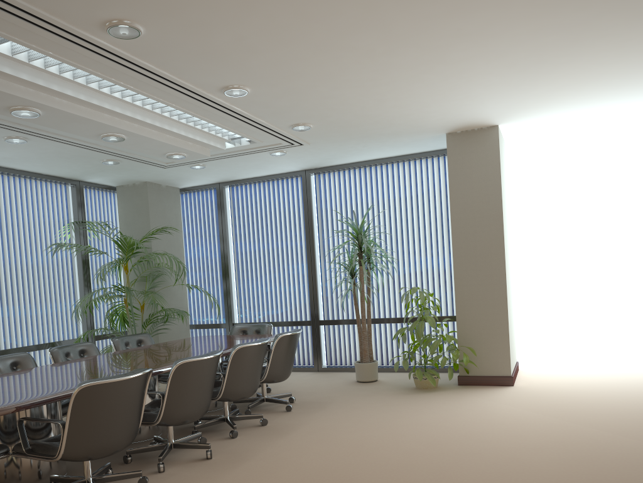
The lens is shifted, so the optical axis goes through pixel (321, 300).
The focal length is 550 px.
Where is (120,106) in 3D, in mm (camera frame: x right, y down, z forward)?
(-1743, -1677, 4796)

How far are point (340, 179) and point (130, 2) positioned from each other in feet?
17.2

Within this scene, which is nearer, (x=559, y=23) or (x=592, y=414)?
(x=559, y=23)

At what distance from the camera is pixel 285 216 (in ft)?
28.3

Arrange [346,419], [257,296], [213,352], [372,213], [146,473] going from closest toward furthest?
[146,473]
[213,352]
[346,419]
[372,213]
[257,296]

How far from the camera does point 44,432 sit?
13.6 feet

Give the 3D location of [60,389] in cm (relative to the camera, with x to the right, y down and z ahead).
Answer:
(-180, 61, 383)

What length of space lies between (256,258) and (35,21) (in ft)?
18.7

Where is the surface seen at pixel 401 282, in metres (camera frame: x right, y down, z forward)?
(1.15, -0.26, 7.94)

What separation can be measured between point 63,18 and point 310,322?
5.67 meters

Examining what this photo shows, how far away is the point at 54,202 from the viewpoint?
771 cm

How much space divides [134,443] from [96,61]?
3224 millimetres

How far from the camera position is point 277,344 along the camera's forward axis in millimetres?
5792

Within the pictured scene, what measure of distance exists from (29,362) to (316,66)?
155 inches

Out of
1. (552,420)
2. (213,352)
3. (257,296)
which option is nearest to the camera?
(213,352)

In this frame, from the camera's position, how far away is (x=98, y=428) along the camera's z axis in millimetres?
3535

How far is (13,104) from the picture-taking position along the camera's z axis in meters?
4.17

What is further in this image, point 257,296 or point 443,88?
point 257,296

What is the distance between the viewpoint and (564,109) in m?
5.95

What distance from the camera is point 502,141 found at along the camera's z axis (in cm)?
681

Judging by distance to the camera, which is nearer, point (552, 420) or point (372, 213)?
point (552, 420)

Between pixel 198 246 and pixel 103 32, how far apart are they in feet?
19.3

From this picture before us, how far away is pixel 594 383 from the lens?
6.38 metres
